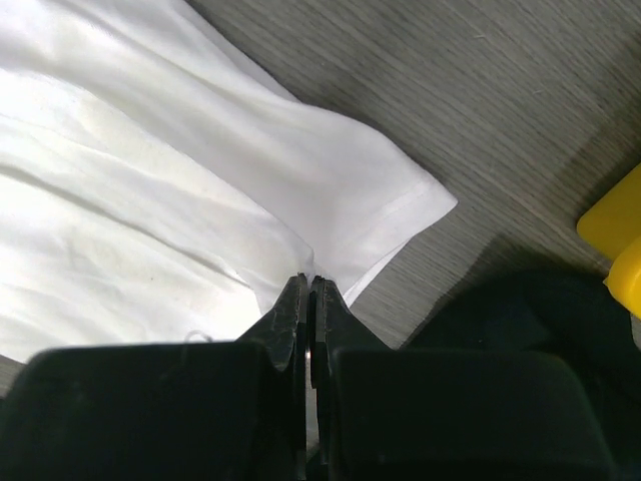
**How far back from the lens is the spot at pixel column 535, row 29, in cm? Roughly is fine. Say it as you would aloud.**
seventeen centimetres

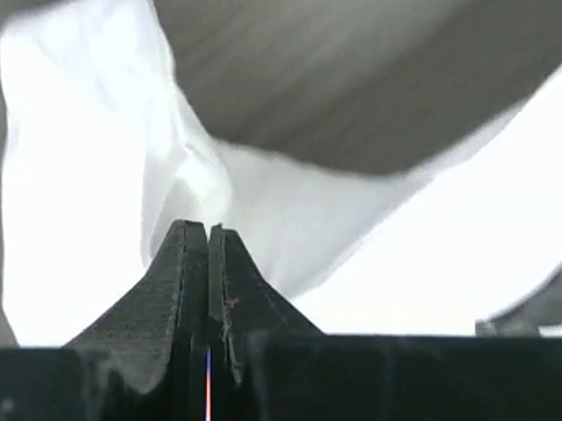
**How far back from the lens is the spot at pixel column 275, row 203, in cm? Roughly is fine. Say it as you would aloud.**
twenty-seven centimetres

